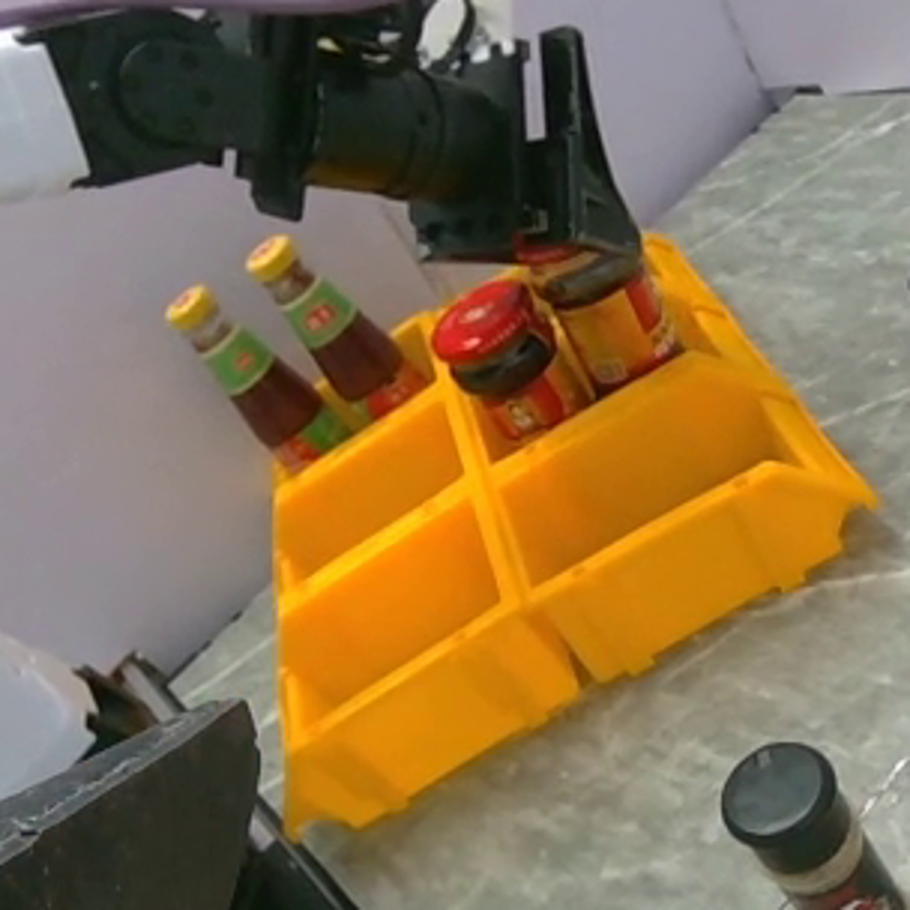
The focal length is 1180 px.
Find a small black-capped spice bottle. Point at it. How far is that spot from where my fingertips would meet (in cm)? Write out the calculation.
Where the fingertips would meet: at (581, 733), depth ≈ 14.9 cm
Small black-capped spice bottle: at (785, 809), depth ≈ 38.7 cm
Forward = object depth − fingertip depth = 38.7 − 14.9 = 23.8 cm
Right of the fingertips ≈ 5.9 cm
Down from the fingertips ≈ 5.5 cm
Straight-line distance = √(forward² + right² + down²) = √(23.8² + 5.9² + 5.5²) = 25.1 cm
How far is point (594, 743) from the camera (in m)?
0.598
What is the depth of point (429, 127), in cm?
50.8
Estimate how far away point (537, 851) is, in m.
0.568
